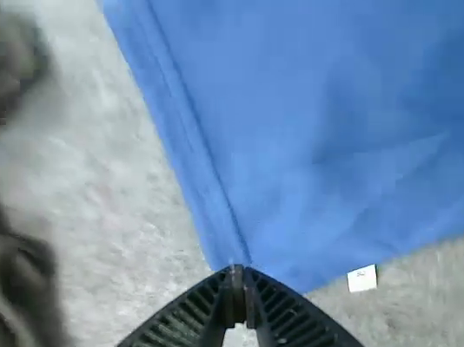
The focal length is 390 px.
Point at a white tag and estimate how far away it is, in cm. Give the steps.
Location: (363, 278)
Edge pixels: (347, 282), (377, 276)
Apparent span = √((377 - 347)² + (282 - 276)²) = 31 px
True span ≈ 1.5 cm
Distance = focal length × true span / apparent span = 390 × 1.5 / 31 = 18.9 cm
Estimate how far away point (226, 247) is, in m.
0.19
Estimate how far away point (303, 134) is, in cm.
18.0
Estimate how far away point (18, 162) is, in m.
0.20
